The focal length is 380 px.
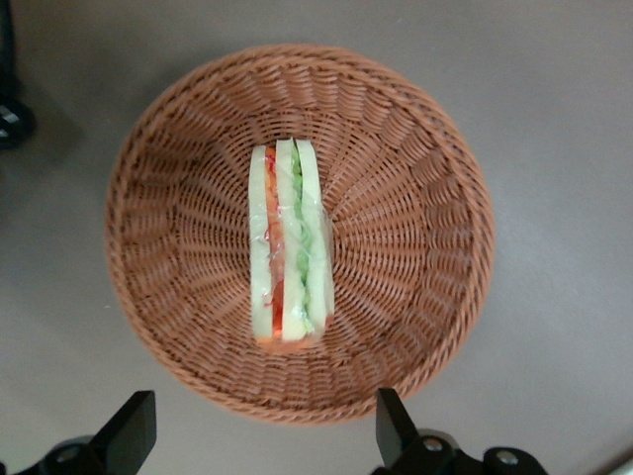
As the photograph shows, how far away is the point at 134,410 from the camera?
124 mm

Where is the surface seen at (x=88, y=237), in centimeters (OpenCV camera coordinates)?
(-20.9, -0.5, 34.6)

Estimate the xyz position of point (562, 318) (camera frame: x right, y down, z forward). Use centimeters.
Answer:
(21.6, 6.7, 33.9)

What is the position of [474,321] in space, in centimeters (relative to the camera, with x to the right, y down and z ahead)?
(11.7, 5.9, 29.0)

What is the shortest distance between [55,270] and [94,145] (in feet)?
0.407

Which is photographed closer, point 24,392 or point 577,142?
point 577,142

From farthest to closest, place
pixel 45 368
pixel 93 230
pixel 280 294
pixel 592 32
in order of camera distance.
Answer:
1. pixel 45 368
2. pixel 93 230
3. pixel 592 32
4. pixel 280 294

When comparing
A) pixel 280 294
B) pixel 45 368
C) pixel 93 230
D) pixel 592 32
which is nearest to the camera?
pixel 280 294

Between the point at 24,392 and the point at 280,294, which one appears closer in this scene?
the point at 280,294

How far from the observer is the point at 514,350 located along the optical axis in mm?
348

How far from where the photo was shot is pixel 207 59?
0.309m

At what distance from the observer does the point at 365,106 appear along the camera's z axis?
281 mm

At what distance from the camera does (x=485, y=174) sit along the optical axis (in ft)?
1.039

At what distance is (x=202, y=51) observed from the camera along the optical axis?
12.14 inches

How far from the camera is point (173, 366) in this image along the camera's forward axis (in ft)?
0.992

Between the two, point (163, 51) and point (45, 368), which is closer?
point (163, 51)

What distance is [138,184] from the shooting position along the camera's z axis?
11.25 inches

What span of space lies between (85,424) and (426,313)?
0.361 metres

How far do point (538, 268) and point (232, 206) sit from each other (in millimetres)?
267

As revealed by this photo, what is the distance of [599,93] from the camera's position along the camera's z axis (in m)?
0.300

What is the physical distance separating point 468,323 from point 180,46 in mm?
315

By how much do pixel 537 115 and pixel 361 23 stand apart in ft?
0.521

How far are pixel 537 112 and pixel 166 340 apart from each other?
1.148 ft
